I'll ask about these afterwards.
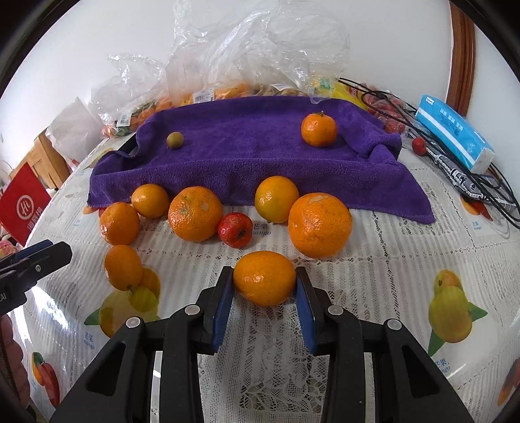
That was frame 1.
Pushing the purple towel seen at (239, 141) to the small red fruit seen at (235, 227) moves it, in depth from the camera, closer
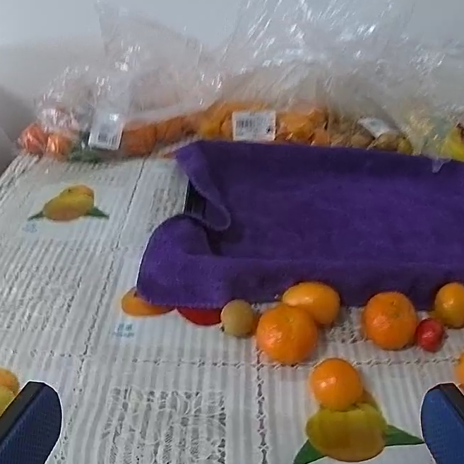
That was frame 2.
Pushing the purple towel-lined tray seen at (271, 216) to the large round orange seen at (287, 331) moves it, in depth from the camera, closer
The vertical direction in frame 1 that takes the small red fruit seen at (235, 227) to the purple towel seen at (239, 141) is up.
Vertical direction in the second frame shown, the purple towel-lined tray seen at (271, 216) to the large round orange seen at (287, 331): down.
